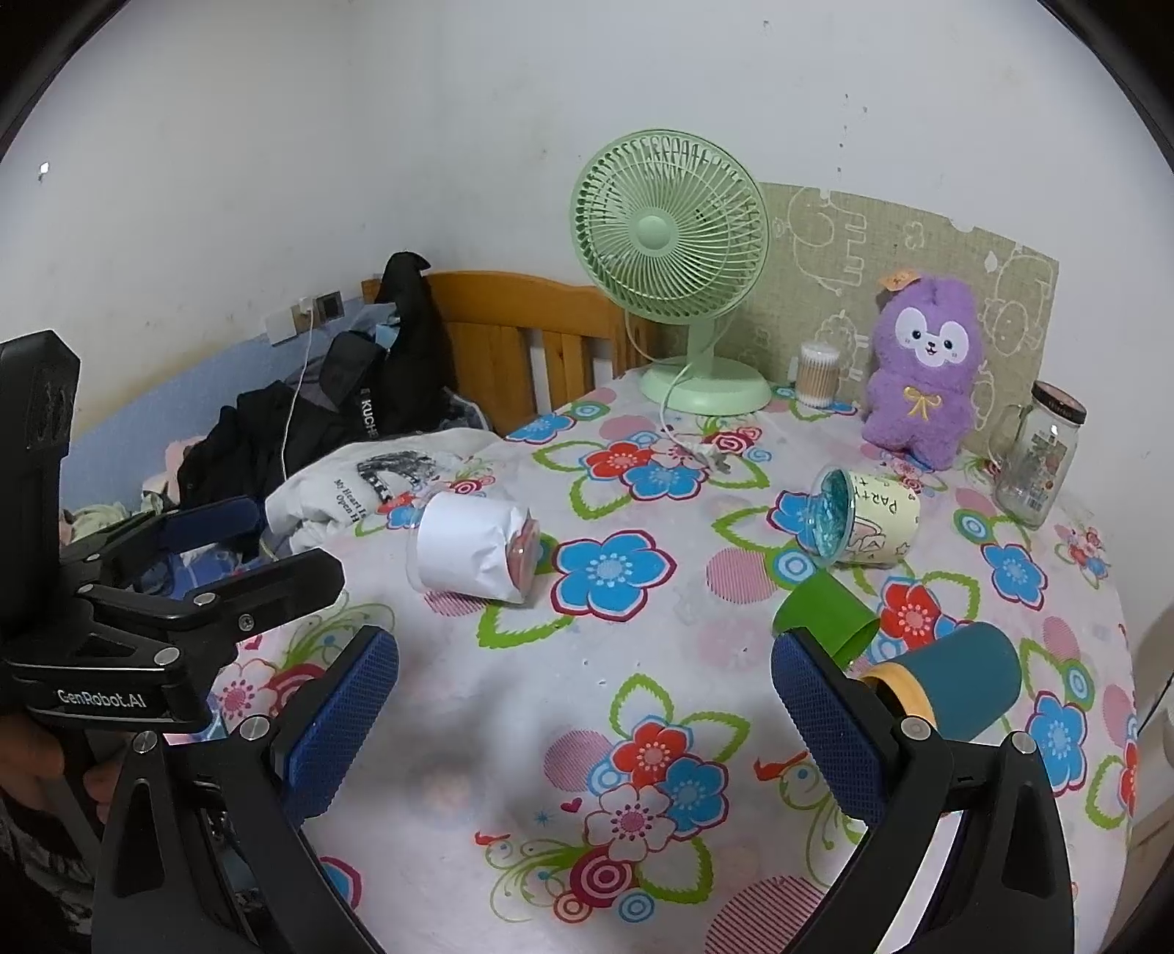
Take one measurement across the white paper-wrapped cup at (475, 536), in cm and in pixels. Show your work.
True size ≈ 6.5 cm
Edge pixels: (467, 596), (481, 496)
Apparent size = sqrt((481 - 467)^2 + (596 - 496)^2) = 101 px
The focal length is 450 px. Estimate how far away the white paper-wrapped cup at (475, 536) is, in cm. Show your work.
Distance from the camera = focal length * true size / apparent size = 450 * 6.5 / 101 = 29.0 cm
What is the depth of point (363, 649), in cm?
9.3
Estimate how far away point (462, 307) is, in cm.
89.4
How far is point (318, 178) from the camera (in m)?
0.885
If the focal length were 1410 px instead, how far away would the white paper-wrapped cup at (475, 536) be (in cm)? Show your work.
Distance from the camera = focal length * true size / apparent size = 1410 * 6.5 / 101 = 90.7 cm
